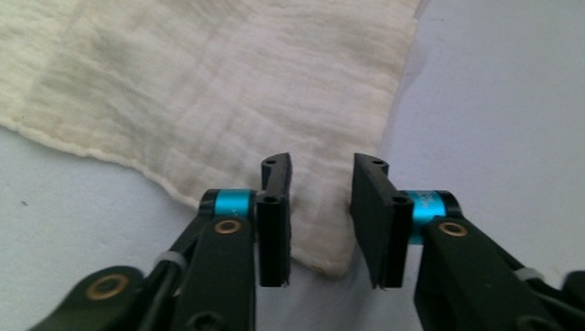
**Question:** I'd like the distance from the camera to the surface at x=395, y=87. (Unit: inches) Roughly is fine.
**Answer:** 5in.

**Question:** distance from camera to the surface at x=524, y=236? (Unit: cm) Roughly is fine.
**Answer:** 11cm.

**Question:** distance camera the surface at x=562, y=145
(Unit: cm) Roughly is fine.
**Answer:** 13cm.

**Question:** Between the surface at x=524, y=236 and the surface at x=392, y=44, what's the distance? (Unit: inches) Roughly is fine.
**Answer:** 4in.

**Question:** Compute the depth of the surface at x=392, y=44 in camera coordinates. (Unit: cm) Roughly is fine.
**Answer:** 15cm.

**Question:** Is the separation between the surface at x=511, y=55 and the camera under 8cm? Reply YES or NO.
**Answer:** NO.

